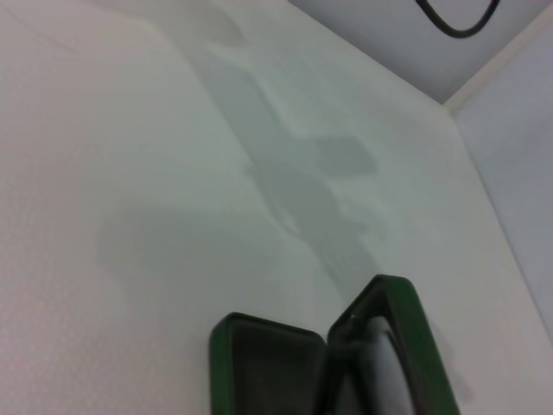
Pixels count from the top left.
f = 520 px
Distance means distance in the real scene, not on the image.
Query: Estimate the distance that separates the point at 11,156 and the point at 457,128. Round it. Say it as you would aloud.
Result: fifty-three centimetres
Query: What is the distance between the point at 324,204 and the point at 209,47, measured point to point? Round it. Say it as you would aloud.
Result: fifteen centimetres
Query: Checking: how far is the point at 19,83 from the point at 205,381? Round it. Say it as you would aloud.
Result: eighteen centimetres
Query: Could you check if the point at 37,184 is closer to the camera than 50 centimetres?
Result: yep
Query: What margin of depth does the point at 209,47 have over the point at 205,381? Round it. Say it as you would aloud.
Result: eighteen centimetres
